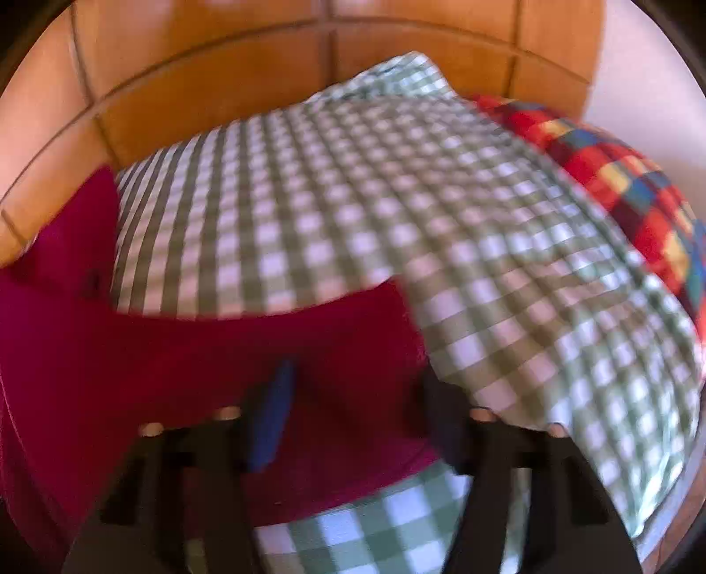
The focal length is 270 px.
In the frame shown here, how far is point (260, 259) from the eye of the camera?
0.641 feet

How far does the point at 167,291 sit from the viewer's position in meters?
0.180

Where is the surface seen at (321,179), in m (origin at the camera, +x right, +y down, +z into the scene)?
(-0.035, -0.110, 0.249)

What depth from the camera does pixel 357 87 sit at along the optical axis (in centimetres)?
36.2

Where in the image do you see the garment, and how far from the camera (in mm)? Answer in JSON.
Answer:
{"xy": [177, 353], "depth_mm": 136}

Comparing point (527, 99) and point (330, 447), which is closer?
point (330, 447)

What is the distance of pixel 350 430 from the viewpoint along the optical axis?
116 mm

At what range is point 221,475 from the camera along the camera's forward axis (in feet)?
0.155

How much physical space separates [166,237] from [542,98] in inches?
31.51

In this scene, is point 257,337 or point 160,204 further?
point 160,204

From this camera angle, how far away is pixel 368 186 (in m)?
0.240

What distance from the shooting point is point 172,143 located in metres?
0.331

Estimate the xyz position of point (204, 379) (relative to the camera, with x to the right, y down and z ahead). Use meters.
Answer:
(-0.085, 0.050, 0.129)

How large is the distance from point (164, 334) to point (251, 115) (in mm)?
390

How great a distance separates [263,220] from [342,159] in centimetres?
11.8

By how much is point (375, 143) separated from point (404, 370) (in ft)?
0.877

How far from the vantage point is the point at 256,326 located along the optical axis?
0.483 ft

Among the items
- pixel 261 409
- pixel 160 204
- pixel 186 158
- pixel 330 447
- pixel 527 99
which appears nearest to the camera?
pixel 261 409
